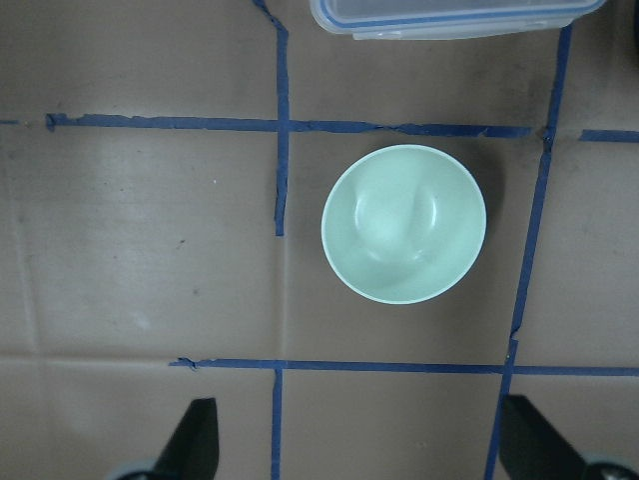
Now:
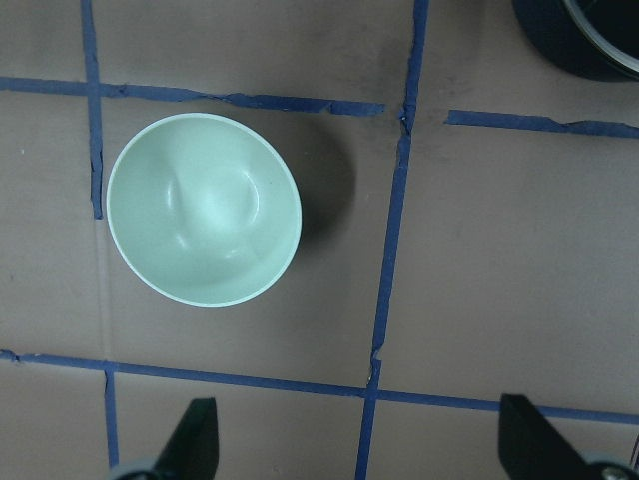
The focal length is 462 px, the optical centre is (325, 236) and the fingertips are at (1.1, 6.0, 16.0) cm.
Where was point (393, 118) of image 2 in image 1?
[538, 138]
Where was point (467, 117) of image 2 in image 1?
[597, 134]
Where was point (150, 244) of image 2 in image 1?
[342, 253]
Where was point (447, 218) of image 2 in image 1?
[578, 218]
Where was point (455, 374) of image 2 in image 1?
[578, 347]
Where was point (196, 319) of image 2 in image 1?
[361, 317]
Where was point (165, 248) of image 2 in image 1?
[353, 257]
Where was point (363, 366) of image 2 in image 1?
[503, 347]
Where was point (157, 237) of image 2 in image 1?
[347, 248]
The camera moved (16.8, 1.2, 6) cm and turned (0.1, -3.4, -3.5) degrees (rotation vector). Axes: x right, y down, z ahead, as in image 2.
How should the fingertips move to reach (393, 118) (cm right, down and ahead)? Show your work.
Same point in image 1: (538, 138)
Lens distortion: small
Corrected for the turn = (538, 138) rotated by (-0.1, 3.4, 3.5) degrees = (578, 150)
Shift in x = 578 − 393 = 185 px
Pixels from centre = 578 − 325 = 253 px
Depth = (focal length × move right − pixels from centre × move ahead) ÷ shift = (462 × 16.8 − 253 × 6) ÷ 185 = (7761.6 − 1518) ÷ 185 = 6243.6 ÷ 185 = 33.7 cm
Right of the camera = (x − centre x) × depth ÷ focal length = (393 − 325) × 33.7 ÷ 462 = 5.0 cm
Down from the camera = (y − centre y) × depth ÷ focal length = (118 − 236) × 33.7 ÷ 462 = -8.6 cm
Offset = (right, down, depth) − fingertips = (5.0, -8.6, 33.7) − (1.1, 6.0, 16.0) = (3.9, -14.6, 17.7) cm
Between the fingers? no
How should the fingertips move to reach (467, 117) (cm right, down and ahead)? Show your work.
Same point in image 1: (597, 134)
Lens distortion: small
Corrected for the turn = (597, 134) rotated by (-0.1, 3.4, 3.5) degrees = (641, 149)
Shift in x = 641 − 467 = 174 px
Pixels from centre = 641 − 325 = 316 px
Depth = (focal length × move right − pixels from centre × move ahead) ÷ shift = (462 × 16.8 − 316 × 6) ÷ 174 = (7761.6 − 1896) ÷ 174 = 5865.6 ÷ 174 = 33.7 cm
Right of the camera = (x − centre x) × depth ÷ focal length = (467 − 325) × 33.7 ÷ 462 = 10.4 cm
Down from the camera = (y − centre y) × depth ÷ focal length = (117 − 236) × 33.7 ÷ 462 = -8.7 cm
Offset = (right, down, depth) − fingertips = (10.4, -8.7, 33.7) − (1.1, 6.0, 16.0) = (9.3, -14.7, 17.7) cm
Between the fingers? no
